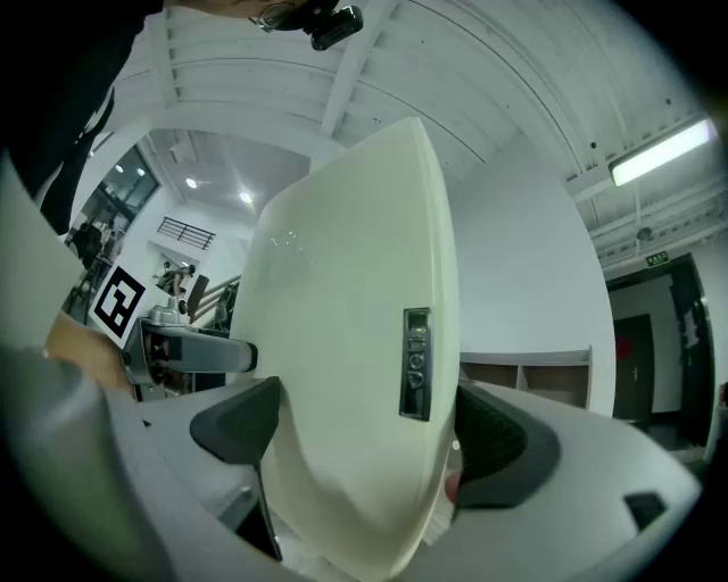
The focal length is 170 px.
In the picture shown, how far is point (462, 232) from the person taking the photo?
123.0cm

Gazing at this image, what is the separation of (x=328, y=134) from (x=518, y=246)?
5.016 ft

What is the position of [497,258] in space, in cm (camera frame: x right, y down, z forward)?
(79.2, -19.3, 87.4)

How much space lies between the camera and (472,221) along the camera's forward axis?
114.2 cm

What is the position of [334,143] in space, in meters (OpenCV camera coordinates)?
(-0.245, -1.184, 1.124)

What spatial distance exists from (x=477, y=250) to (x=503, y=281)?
0.325 m

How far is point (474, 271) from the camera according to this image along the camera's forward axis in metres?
1.025

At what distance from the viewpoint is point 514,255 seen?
767 mm

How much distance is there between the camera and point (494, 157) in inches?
39.47

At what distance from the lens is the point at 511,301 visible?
2.412 feet

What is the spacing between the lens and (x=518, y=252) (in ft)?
2.456

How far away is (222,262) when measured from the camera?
109.45 inches

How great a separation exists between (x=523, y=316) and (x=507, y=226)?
0.561m

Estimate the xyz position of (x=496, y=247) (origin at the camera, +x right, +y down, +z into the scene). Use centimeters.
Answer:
(81.1, -27.0, 89.7)

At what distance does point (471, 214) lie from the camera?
3.833ft
